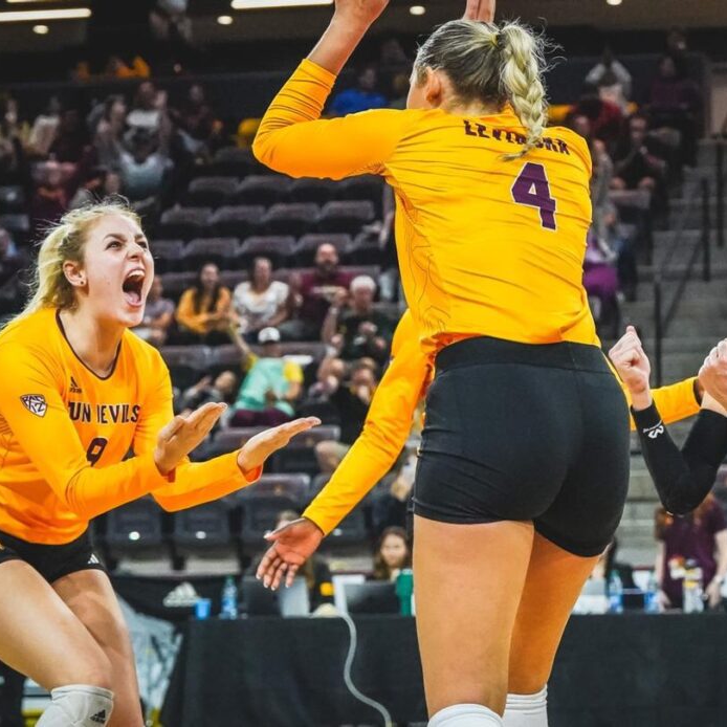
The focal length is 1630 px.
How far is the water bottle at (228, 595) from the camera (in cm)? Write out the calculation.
Edge pixels: (232, 576), (228, 619)
Physical span ≈ 24.8 cm
Apparent span = √((232 − 228)² + (619 − 576)²) = 43 px
Distance from the camera = focal length × physical span / apparent span = 1630 × 24.8 / 43 = 940.1 cm
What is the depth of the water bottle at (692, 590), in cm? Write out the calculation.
Edge pixels: (693, 560), (692, 612)
Physical span ≈ 30.0 cm
Apparent span = √((693 − 692)² + (612 − 560)²) = 52 px
Distance from the camera = focal length × physical span / apparent span = 1630 × 30.0 / 52 = 940.4 cm
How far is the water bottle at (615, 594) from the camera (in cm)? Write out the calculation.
Edge pixels: (614, 570), (615, 613)
Physical span ≈ 24.3 cm
Apparent span = √((615 − 614)² + (613 − 570)²) = 43 px
Distance from the camera = focal length × physical span / apparent span = 1630 × 24.3 / 43 = 921.1 cm
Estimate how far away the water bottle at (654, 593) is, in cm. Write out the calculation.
Edge pixels: (653, 574), (653, 612)
Physical span ≈ 22.5 cm
Apparent span = 612 − 574 = 38 px
Distance from the camera = focal length × physical span / apparent span = 1630 × 22.5 / 38 = 965.1 cm
